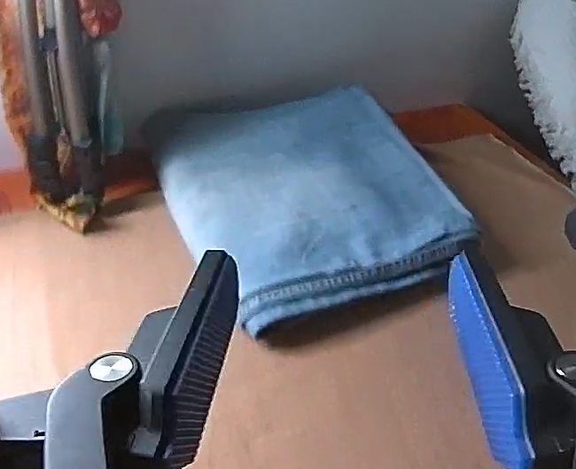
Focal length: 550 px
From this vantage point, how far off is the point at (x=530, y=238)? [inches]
Depth: 18.2 inches.
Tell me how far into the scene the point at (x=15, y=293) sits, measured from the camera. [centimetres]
Estimated at 36.8 centimetres.
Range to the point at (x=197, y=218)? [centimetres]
It's roughly 42.2 centimetres from the lens.
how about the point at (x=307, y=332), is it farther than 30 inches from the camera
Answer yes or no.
no
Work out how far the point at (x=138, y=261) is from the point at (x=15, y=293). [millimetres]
That's roughly 100 millimetres.
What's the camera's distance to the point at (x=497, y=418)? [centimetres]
Approximately 8.0 centimetres.
